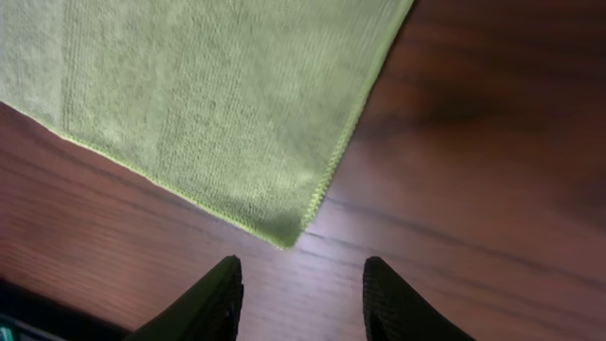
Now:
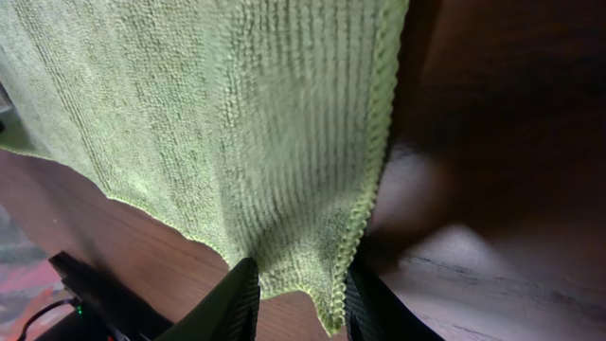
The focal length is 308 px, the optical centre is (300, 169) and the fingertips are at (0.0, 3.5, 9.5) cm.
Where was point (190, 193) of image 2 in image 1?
[177, 145]
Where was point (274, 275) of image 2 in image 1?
[239, 219]
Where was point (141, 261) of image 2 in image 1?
[39, 215]
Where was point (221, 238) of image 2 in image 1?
[189, 183]
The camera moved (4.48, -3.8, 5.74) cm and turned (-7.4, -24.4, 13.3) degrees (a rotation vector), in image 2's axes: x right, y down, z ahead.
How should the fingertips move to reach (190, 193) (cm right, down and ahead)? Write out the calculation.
Same point in image 1: (177, 145)
Lens distortion: small
With the camera's turn undone = (177, 145) rotated by (7.4, 24.4, -13.3) degrees = (306, 120)
Parallax in x = 306 - 190 = 116 px
Pixels from centre = 306 - 300 = 6 px
Depth = (focal length × move right - pixels from centre × move ahead) / parallax = (308 × 4.48 - 6 × 5.74) / 116 = (1379.84 - 34.44) / 116 = 1345.4 / 116 = 11.6 cm
Right of the camera = (x - centre x) × depth / focal length = (190 - 300) × 11.6 / 308 = -4.1 cm
Down from the camera = (y - centre y) × depth / focal length = (193 - 169) × 11.6 / 308 = 0.9 cm
From the fingertips = (right, down, depth) - fingertips = (-4.1, 0.9, 11.6) - (0.0, 3.5, 9.5) = (-4.1, -2.6, 2.1) cm
Between the fingers? no
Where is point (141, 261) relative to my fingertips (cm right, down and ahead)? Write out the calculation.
Same point in image 1: (39, 215)
Lens distortion: small
With the camera's turn undone = (39, 215) rotated by (7.4, 24.4, -13.3) degrees = (223, 202)
Parallax in x = 223 - 141 = 82 px
Pixels from centre = 223 - 300 = -77 px
Depth = (focal length × move right - pixels from centre × move ahead) / parallax = (308 × 4.48 - (-77) × 5.74) / 82 = (1379.84 - (-441.98)) / 82 = 1821.82 / 82 = 22.2 cm
Right of the camera = (x - centre x) × depth / focal length = (141 - 300) × 22.2 / 308 = -11.5 cm
Down from the camera = (y - centre y) × depth / focal length = (261 - 169) × 22.2 / 308 = 6.6 cm
From the fingertips = (right, down, depth) - fingertips = (-11.5, 6.6, 22.2) - (0.0, 3.5, 9.5) = (-11.5, 3.1, 12.7) cm
Between the fingers? no
